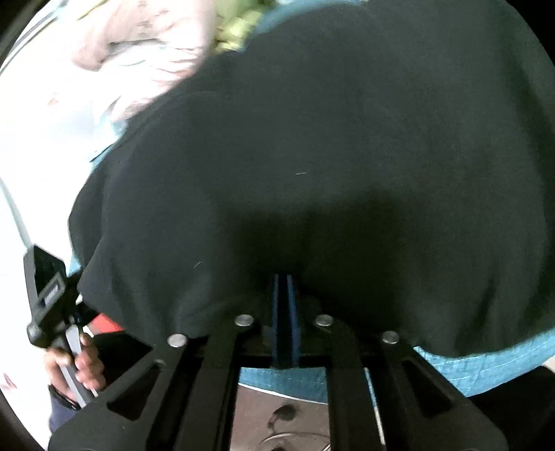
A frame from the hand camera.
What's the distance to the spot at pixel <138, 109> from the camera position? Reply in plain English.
The spot at pixel <138, 109> is at a depth of 20.1 in.
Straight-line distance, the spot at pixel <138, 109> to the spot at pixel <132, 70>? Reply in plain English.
In the real scene, the spot at pixel <138, 109> and the spot at pixel <132, 70> are separated by 5.7 in, point to point.
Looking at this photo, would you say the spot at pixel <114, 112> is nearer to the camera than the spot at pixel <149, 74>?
nope
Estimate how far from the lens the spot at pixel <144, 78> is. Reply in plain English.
The z-distance from the camera to the spot at pixel <144, 78> is 16.8 in.
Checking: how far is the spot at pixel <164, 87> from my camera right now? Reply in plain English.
From the lens, the spot at pixel <164, 87> is about 18.0 in away.
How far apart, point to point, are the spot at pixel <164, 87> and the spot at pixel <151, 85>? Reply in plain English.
As the crow flies, the spot at pixel <164, 87> to the spot at pixel <151, 85> is 2.0 in.
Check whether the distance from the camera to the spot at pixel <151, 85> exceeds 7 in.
yep
